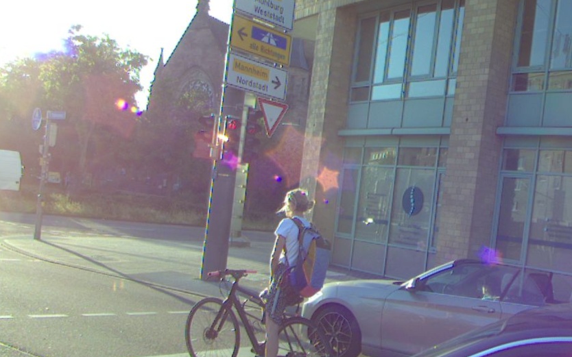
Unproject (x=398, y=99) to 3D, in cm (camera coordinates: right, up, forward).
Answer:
(328, 222, 1956)

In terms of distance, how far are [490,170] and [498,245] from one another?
62.8 inches

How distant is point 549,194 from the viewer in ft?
44.2

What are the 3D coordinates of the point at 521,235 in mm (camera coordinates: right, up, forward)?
(5000, -1140, 13783)

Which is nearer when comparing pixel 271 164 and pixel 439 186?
pixel 439 186

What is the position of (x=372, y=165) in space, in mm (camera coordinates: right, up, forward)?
(2302, 327, 17799)

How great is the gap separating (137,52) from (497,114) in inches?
2411

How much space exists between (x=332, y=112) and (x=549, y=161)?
656 centimetres

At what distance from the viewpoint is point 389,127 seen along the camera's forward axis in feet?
57.0

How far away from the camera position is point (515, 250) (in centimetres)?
1388

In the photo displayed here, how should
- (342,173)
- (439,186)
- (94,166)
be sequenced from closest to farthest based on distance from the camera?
1. (439,186)
2. (342,173)
3. (94,166)

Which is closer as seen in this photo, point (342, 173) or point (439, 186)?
point (439, 186)

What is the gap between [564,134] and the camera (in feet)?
42.5

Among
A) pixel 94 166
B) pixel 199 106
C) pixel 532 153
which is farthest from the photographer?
pixel 94 166

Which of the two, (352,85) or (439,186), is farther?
(352,85)

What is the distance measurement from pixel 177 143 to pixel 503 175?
147 ft

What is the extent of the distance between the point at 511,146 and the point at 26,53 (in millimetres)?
59219

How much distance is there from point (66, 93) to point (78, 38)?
14.2 feet

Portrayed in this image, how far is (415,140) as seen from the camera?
16.5m

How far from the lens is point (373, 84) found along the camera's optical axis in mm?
18248

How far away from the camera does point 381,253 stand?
56.0 ft

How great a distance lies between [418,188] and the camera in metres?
16.3

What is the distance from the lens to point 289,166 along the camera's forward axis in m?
79.7
